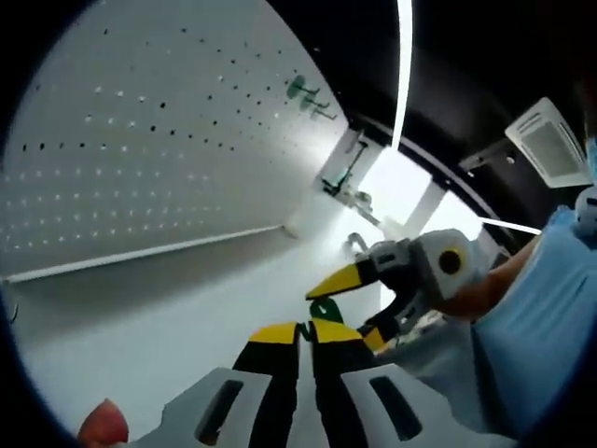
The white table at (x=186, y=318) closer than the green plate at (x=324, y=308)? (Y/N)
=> N
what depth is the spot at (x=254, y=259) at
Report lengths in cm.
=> approx. 38.7 cm
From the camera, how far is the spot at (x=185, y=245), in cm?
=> approx. 29.3 cm
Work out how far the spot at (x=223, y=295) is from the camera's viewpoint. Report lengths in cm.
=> approx. 26.4 cm
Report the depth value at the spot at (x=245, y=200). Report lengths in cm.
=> approx. 36.9 cm
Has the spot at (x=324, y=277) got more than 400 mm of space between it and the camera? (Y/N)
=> Y
